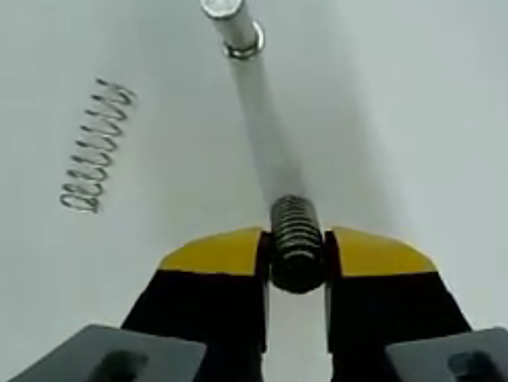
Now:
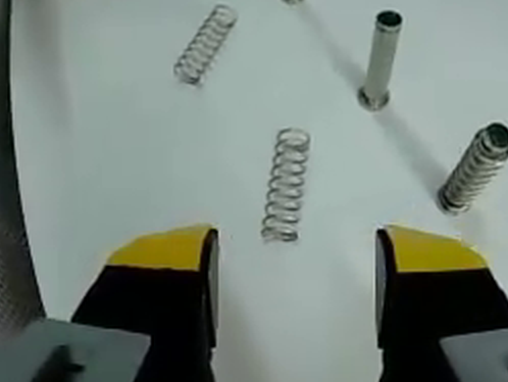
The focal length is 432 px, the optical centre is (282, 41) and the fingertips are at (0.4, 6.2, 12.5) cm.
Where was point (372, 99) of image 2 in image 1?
[234, 47]
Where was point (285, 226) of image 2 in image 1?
[89, 185]
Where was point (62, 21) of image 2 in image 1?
out of view
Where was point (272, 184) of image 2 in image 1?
[81, 136]
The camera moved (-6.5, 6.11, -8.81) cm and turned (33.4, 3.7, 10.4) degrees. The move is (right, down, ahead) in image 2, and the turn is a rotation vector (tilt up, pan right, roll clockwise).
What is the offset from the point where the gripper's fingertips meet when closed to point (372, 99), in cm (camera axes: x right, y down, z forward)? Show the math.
In image 1: (234, 47)
Lens distortion: small
Corrected for the turn = (234, 47) rotated by (-33.4, -3.7, -10.4) degrees = (220, 350)
Parallax in y = 350 − 99 = 251 px
Pixels from centre = 350 − 41 = 309 px
Depth = (focal length × move down − pixels from centre × move ahead) / parallax = (432 × 6.11 − 309 × (-8.81)) / 251 = (2639.52 − (-2722.29)) / 251 = 5361.81 / 251 = 21.4 cm
Right of the camera = (x − centre x) × depth / focal length = (372 − 282) × 21.4 / 432 = 4.5 cm
Down from the camera = (y − centre y) × depth / focal length = (99 − 41) × 21.4 / 432 = 2.9 cm
Offset = (right, down, depth) − fingertips = (4.5, 2.9, 21.4) − (0.4, 6.2, 12.5) = (4.1, -3.3, 8.9) cm
Between the fingers? no
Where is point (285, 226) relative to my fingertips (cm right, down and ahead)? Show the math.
In image 1: (89, 185)
Lens distortion: noticeable, but triangulation still works here
Corrected for the turn = (89, 185) rotated by (-33.4, -3.7, -10.4) degrees = (6, 681)
Parallax in y = 681 − 226 = 455 px
Pixels from centre = 681 − 41 = 640 px
Depth = (focal length × move down − pixels from centre × move ahead) / parallax = (432 × 6.11 − 640 × (-8.81)) / 455 = (2639.52 − (-5638.4)) / 455 = 8277.92 / 455 = 18.2 cm
Right of the camera ≈ 0.1 cm
Down from the camera ≈ 8.3 cm
Offset = (right, down, depth) − fingertips = (0.1, 8.3, 18.2) − (0.4, 6.2, 12.5) = (-0.3, 2.1, 5.7) cm
Between the fingers? no
